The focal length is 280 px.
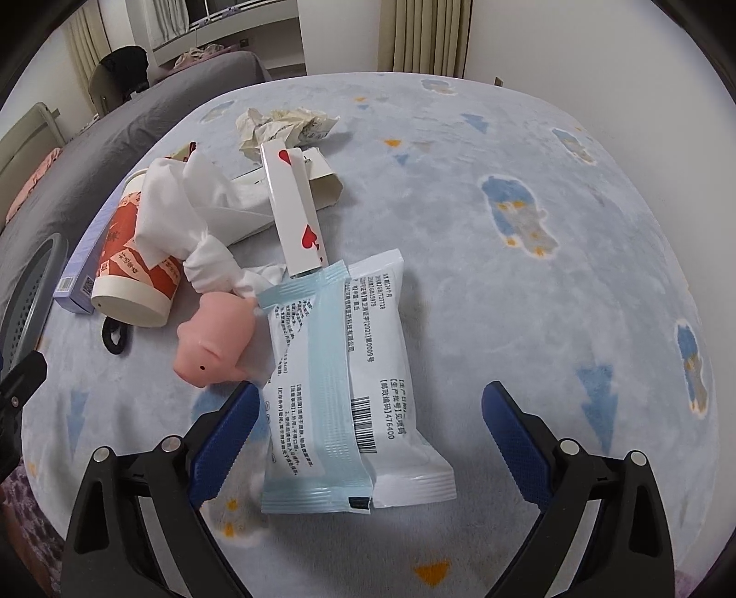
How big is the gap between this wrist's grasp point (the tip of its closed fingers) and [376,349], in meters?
0.04

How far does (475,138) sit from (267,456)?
1.003ft

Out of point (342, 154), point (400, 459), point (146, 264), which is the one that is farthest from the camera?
point (342, 154)

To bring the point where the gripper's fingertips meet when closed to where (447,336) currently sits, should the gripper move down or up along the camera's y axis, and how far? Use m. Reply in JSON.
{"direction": "up", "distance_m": 0.025}

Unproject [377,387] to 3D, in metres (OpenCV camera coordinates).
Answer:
(0.003, 0.025, 0.094)

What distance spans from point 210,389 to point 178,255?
0.07 meters

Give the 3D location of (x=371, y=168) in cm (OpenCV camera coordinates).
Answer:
(0.1, -11.4, 20.0)

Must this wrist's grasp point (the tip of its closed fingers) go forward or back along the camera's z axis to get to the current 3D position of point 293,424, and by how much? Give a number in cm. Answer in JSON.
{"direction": "back", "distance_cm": 3.4}

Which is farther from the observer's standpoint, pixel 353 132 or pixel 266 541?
pixel 353 132

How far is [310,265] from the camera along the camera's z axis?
5.48 inches

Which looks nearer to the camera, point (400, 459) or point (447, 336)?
point (400, 459)

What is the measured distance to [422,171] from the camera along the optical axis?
0.20 metres

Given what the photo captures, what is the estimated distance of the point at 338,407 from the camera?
3.68 inches

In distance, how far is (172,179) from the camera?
4.20 inches

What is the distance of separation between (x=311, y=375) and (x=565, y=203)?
23.8 cm

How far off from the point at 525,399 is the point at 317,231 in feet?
0.45

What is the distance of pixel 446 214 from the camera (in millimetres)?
175

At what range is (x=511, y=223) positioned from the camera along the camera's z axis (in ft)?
0.56

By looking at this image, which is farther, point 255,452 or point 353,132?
point 353,132

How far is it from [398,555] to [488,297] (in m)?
0.14

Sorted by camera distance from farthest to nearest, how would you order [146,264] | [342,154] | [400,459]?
1. [342,154]
2. [146,264]
3. [400,459]

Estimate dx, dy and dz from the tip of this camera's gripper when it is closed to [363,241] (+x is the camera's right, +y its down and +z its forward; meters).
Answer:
(-0.005, -0.080, 0.035)

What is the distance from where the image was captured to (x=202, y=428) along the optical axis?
0.07 metres

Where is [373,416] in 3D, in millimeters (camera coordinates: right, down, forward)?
(1, 34, 90)

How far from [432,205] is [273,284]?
11.5 centimetres

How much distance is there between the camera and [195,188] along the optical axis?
12.1cm

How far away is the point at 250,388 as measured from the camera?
0.10 m
